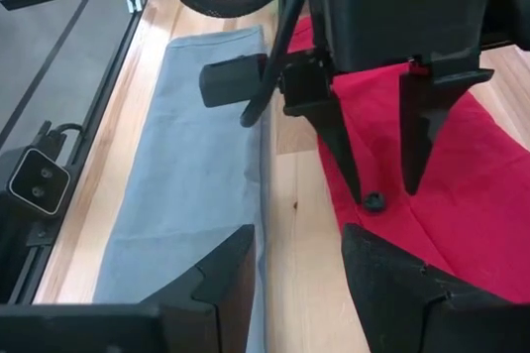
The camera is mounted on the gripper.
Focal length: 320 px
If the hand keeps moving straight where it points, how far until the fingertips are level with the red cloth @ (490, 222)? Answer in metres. 0.074 m
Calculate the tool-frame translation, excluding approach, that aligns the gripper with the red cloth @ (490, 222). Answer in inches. 4.8 in right, 1.4 in down
